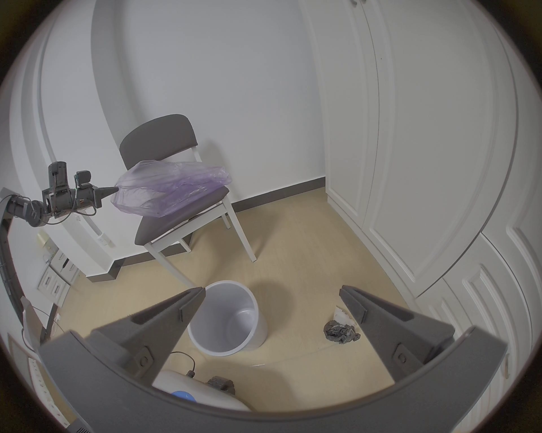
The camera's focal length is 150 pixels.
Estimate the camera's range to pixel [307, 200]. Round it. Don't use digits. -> one hundred ten centimetres
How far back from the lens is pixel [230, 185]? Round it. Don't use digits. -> one hundred three centimetres
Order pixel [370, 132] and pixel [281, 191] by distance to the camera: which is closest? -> pixel [370, 132]
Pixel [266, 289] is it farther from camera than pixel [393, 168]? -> yes
